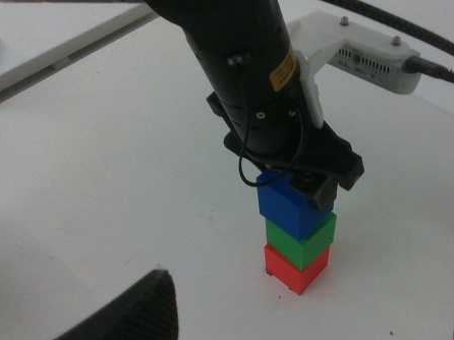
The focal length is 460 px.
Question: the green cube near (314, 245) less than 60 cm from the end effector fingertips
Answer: yes

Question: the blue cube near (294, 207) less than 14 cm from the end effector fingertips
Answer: no

